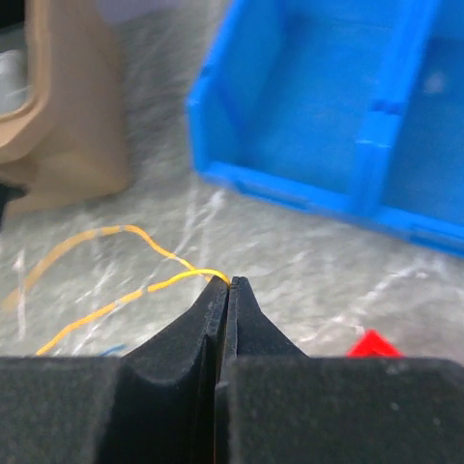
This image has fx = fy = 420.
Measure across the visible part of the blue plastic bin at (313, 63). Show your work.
Physical span ≈ 15.8 cm
Edge pixels: (208, 57), (399, 114)
Span in the image = sqrt((399 - 208)^2 + (114 - 57)^2) = 199 px
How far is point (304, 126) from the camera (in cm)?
43.1
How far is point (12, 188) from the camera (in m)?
0.343
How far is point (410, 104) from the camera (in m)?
0.411
